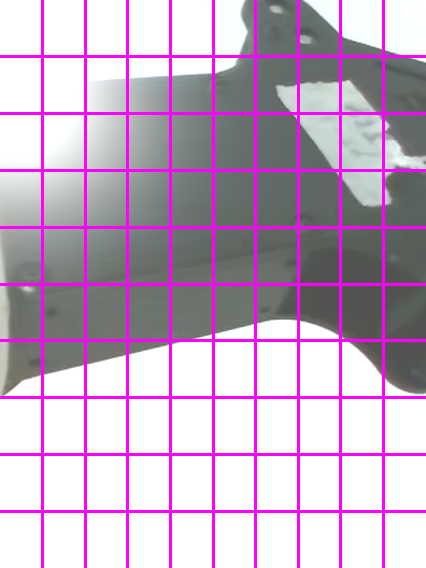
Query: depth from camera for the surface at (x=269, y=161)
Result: Depth: 16.0 cm.
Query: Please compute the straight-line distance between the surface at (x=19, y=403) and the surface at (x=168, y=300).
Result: About 29.0 cm apart.
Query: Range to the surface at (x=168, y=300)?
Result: That's 14.5 cm.
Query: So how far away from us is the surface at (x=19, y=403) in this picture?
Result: About 41.9 cm.
